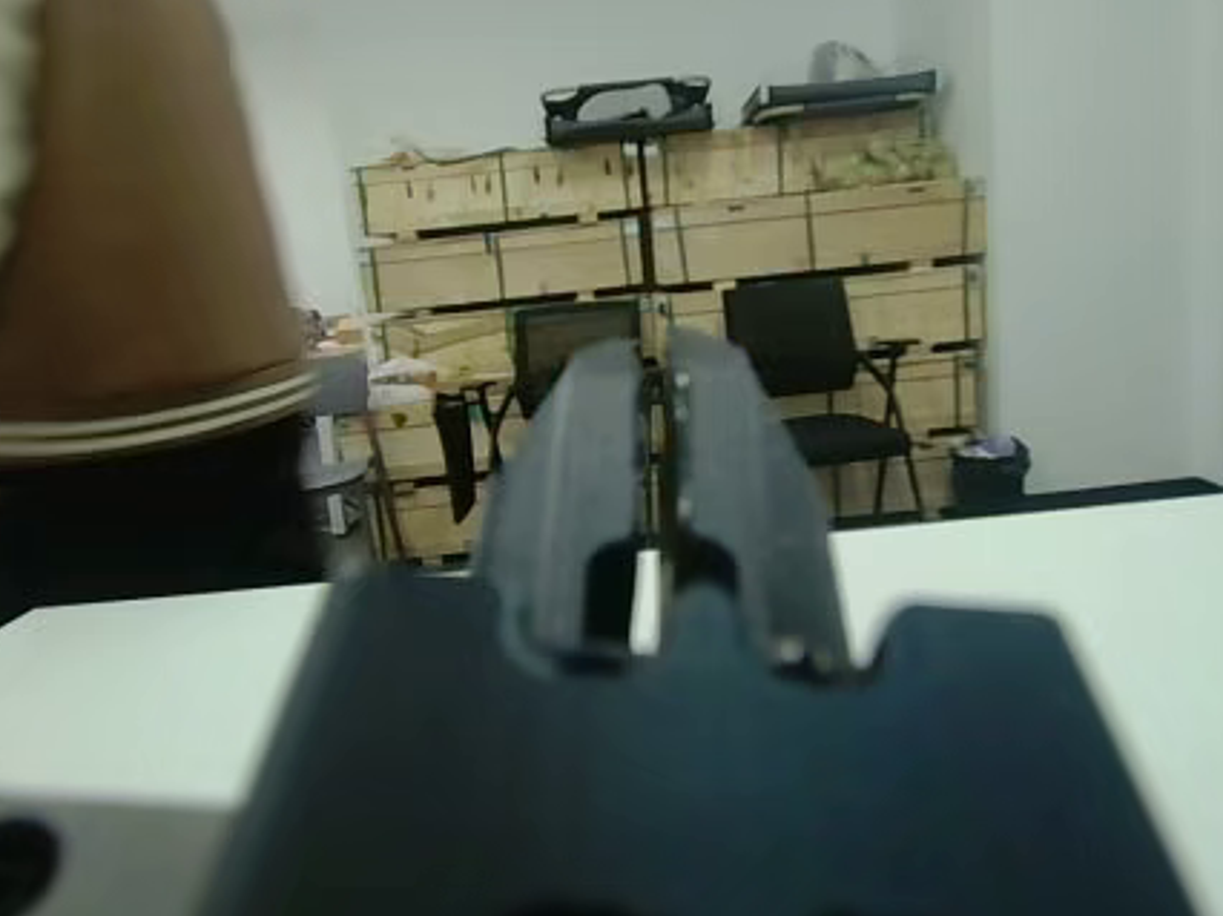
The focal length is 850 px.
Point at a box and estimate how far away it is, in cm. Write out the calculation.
Position in the image: (411, 199)
Opposite edges: (364, 203), (504, 190)
Size in the image = √((504 - 364)² + (203 - 190)²) = 141 px
True size ≈ 46.0 cm
Depth = focal length × true size / size in the image = 850 × 46.0 / 141 = 277.3 cm
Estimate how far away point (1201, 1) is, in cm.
231.1
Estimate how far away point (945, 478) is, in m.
2.695
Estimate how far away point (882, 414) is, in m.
2.682
